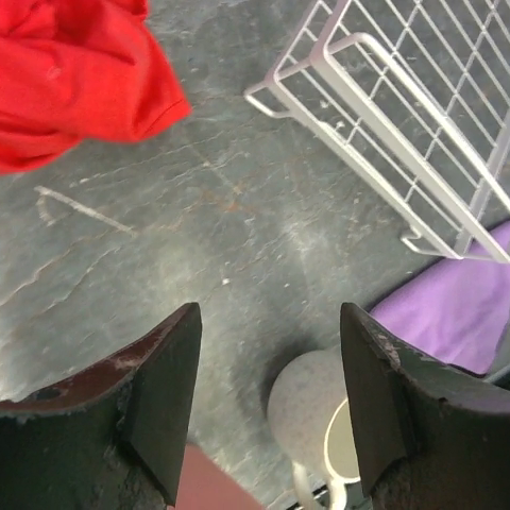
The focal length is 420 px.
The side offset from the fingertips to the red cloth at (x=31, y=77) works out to 12.6cm to the left.
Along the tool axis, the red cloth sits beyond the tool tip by 13.3cm.
